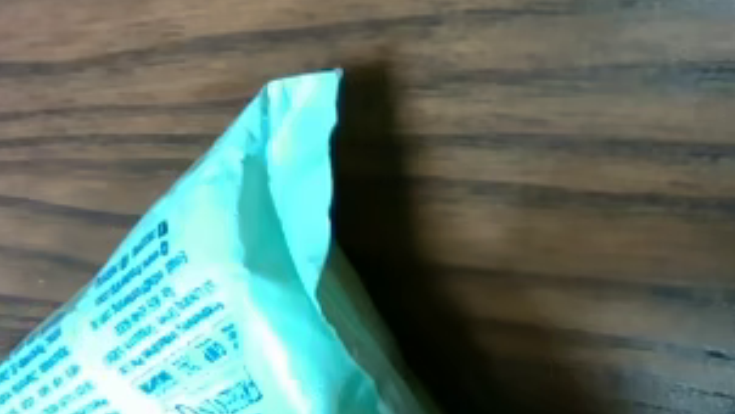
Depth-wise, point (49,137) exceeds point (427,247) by 32mm.
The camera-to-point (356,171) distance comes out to 93mm.
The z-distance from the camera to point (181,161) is 109mm.
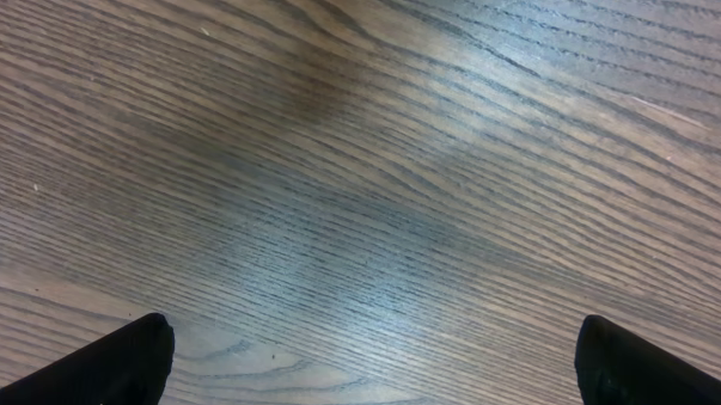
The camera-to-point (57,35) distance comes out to 145mm.
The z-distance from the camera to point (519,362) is 184mm.
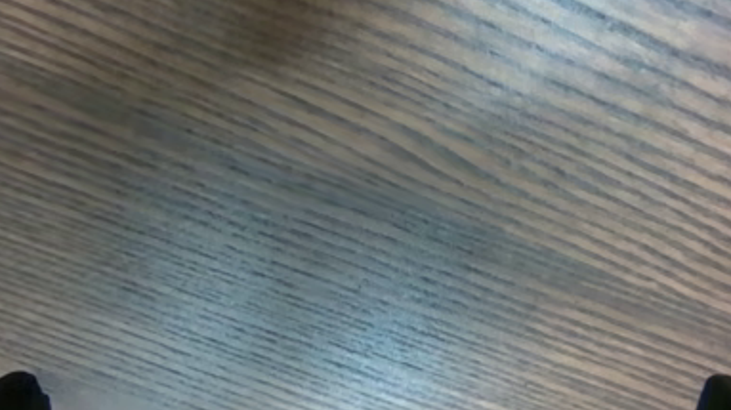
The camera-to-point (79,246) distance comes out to 168mm.
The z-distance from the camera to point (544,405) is 182mm.
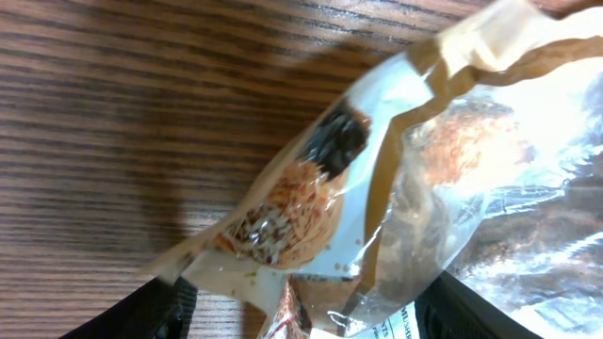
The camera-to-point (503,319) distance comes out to 60mm.
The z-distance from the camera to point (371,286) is 72mm.
